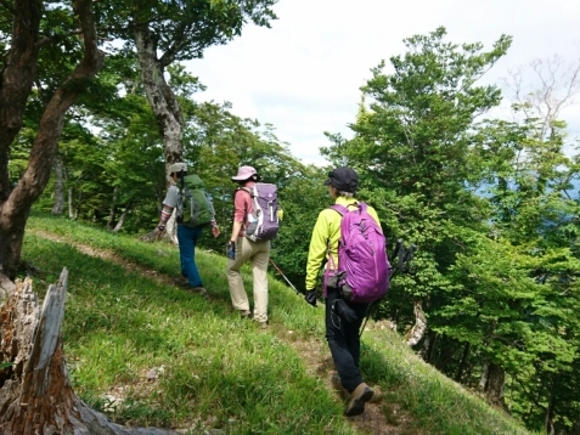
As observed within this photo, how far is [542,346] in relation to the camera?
15.4 meters

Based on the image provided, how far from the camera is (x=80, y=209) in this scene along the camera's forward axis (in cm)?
3375

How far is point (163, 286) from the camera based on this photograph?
692 cm

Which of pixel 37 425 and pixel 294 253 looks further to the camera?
pixel 294 253

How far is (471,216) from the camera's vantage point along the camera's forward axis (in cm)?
2115

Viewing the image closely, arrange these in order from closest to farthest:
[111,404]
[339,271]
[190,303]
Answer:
[111,404] → [339,271] → [190,303]

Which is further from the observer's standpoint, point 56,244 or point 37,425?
point 56,244

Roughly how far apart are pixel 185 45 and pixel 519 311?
17.0 m

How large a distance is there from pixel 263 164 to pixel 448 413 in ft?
95.6

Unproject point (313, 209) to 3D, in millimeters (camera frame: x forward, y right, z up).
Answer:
(28977, 1676, 582)

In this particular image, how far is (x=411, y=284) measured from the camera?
67.2 feet

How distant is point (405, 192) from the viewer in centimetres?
2280

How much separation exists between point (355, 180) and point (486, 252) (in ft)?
50.7

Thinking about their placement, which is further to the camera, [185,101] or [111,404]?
[185,101]

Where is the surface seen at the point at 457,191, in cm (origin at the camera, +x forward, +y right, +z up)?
(2079, 876, 137)

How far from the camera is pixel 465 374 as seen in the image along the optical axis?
99.1ft

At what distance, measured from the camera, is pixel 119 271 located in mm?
7306

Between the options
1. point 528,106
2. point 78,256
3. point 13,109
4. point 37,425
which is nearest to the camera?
point 37,425

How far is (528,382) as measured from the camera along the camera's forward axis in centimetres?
2253

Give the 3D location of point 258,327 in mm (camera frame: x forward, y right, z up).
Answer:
(6001, -493, -1696)

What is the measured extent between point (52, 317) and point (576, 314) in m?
19.3

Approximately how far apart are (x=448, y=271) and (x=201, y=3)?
1929 centimetres

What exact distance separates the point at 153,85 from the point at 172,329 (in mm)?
9391
